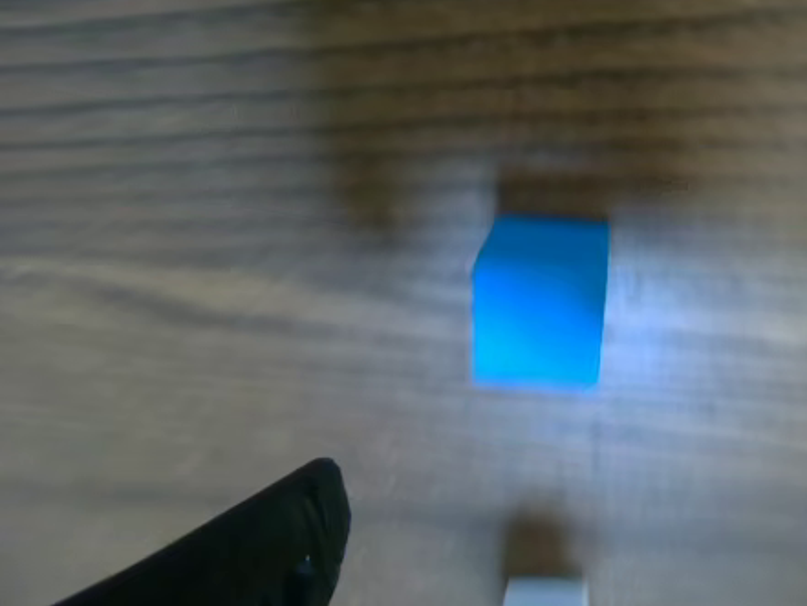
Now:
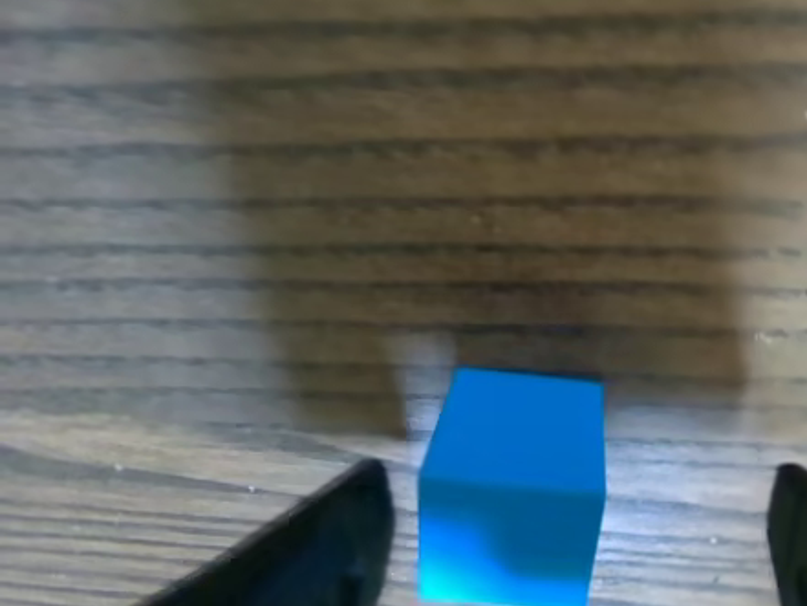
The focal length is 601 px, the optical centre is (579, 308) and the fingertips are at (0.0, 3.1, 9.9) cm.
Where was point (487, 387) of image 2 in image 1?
[520, 223]
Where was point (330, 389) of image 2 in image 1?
[397, 238]
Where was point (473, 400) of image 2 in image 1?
[511, 230]
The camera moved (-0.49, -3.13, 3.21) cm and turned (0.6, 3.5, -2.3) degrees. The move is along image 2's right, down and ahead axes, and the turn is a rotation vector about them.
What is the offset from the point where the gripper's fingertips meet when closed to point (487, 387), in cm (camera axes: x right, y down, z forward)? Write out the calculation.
Same point in image 1: (520, 223)
Lens distortion: small
Without the rotation = (520, 223) rotated by (-0.6, -3.5, 2.3) degrees = (486, 226)
Disparity in y = 226 - 387 = -161 px
Pixels from centre = 226 - 308 = -82 px
Depth = (focal length * move down - pixels from centre * move ahead) / disparity = (601 * (-3.13) - (-82) * 3.21) / (-161) = (-1881.13 - (-263.22)) / (-161) = -1617.91 / (-161) = 10.0 cm
Right of the camera = (x - centre x) * depth / focal length = (487 - 579) * 10.0 / 601 = -1.5 cm
Down from the camera = (y - centre y) * depth / focal length = (387 - 308) * 10.0 / 601 = 1.3 cm
From the fingertips = (right, down, depth) - fingertips = (-1.5, 1.3, 10.0) - (0.0, 3.1, 9.9) = (-1.5, -1.8, 0.1) cm
Between the fingers? maybe
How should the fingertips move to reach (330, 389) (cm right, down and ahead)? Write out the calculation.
Same point in image 1: (397, 238)
Lens distortion: small
Without the rotation = (397, 238) rotated by (-0.6, -3.5, 2.3) degrees = (359, 235)
Disparity in y = 235 - 389 = -154 px
Pixels from centre = 235 - 308 = -73 px
Depth = (focal length * move down - pixels from centre * move ahead) / disparity = (601 * (-3.13) - (-73) * 3.21) / (-154) = (-1881.13 - (-234.33)) / (-154) = -1646.8 / (-154) = 10.7 cm
Right of the camera = (x - centre x) * depth / focal length = (330 - 579) * 10.7 / 601 = -4.4 cm
Down from the camera = (y - centre y) * depth / focal length = (389 - 308) * 10.7 / 601 = 1.4 cm
From the fingertips = (right, down, depth) - fingertips = (-4.4, 1.4, 10.7) - (0.0, 3.1, 9.9) = (-4.4, -1.7, 0.8) cm
Between the fingers? maybe
